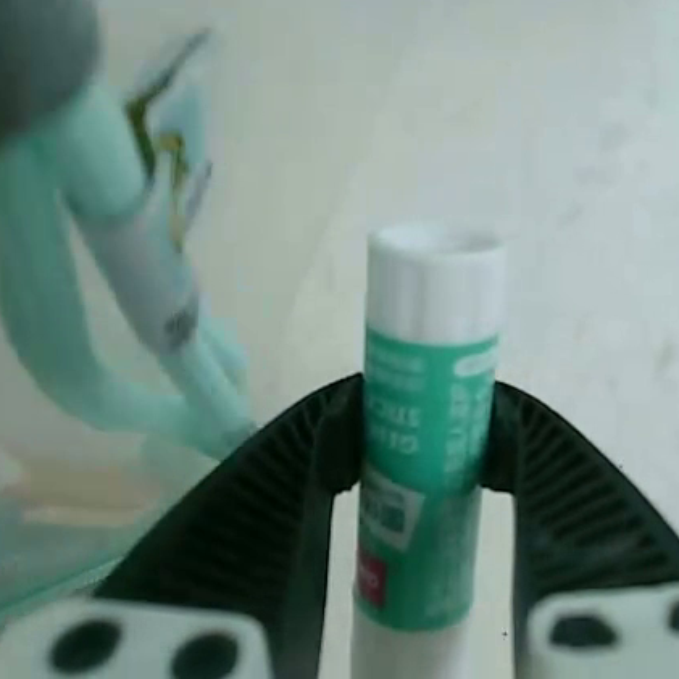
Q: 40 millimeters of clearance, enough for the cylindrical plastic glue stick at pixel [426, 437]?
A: yep
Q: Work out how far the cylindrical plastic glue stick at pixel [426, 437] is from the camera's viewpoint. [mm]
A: 122 millimeters or so.
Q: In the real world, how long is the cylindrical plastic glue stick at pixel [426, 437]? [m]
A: Maybe 0.071 meters.
